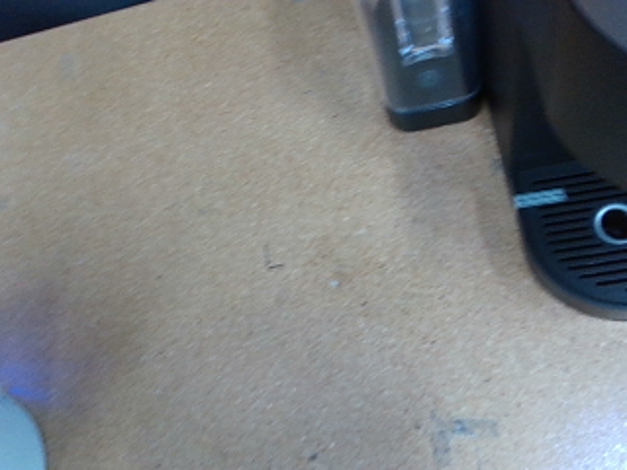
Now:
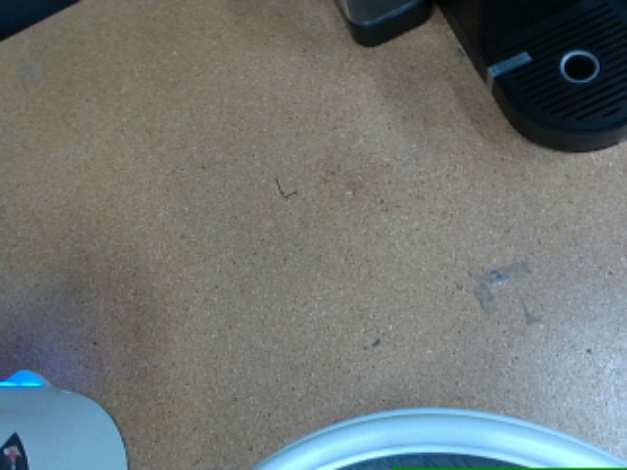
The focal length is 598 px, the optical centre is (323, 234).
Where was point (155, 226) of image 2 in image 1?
[138, 259]
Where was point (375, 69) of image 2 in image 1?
[400, 156]
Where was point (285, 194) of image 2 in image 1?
[269, 265]
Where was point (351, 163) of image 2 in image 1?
[346, 251]
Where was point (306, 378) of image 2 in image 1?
[232, 469]
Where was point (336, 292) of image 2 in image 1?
[288, 387]
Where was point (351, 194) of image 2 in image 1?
[336, 286]
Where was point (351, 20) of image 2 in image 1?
[387, 102]
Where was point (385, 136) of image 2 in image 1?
[389, 232]
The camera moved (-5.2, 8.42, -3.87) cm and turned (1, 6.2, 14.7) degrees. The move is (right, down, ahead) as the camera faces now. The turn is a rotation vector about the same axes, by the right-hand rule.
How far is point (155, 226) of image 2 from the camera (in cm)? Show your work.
Same point in image 1: (138, 259)
Lens distortion: small
With the camera's turn undone = (138, 259) rotated by (-1, -6.2, -14.7) degrees = (79, 327)
Disparity in y = 327 - 226 = 101 px
Pixels from centre = 327 - 234 = 93 px
Depth = (focal length * move down - pixels from centre * move ahead) / disparity = (598 * 8.42 - 93 * (-3.87)) / 101 = (5035.16 - (-359.91)) / 101 = 5395.07 / 101 = 53.4 cm
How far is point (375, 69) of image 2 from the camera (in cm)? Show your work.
Same point in image 1: (400, 156)
Lens distortion: small
With the camera's turn undone = (400, 156) rotated by (-1, -6.2, -14.7) degrees = (315, 158)
Disparity in y = 158 - 69 = 89 px
Pixels from centre = 158 - 234 = -76 px
Depth = (focal length * move down - pixels from centre * move ahead) / disparity = (598 * 8.42 - (-76) * (-3.87)) / 89 = (5035.16 - 294.12) / 89 = 4741.04 / 89 = 53.3 cm
